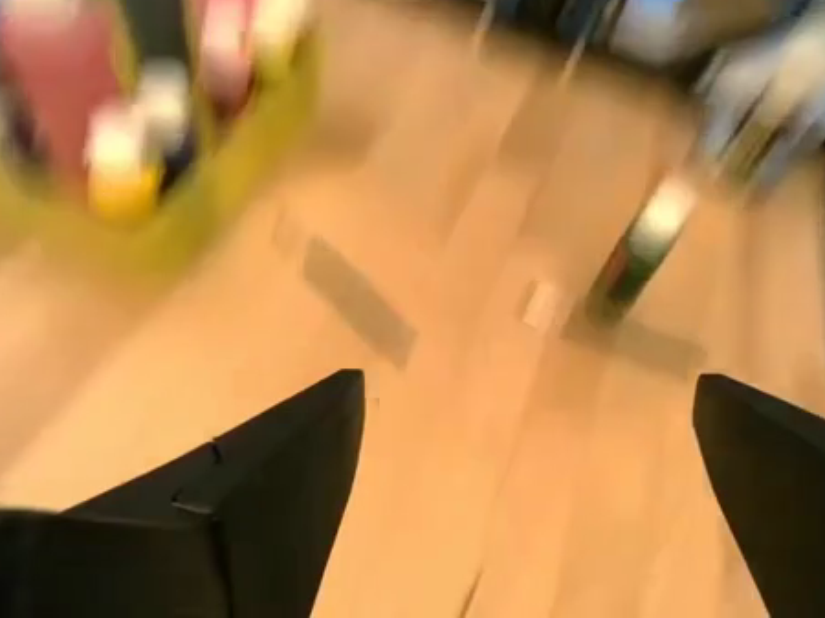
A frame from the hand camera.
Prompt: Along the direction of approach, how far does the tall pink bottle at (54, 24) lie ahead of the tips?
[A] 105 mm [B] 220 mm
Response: [B]

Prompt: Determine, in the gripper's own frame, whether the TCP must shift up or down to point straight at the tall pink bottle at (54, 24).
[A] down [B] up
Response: [B]

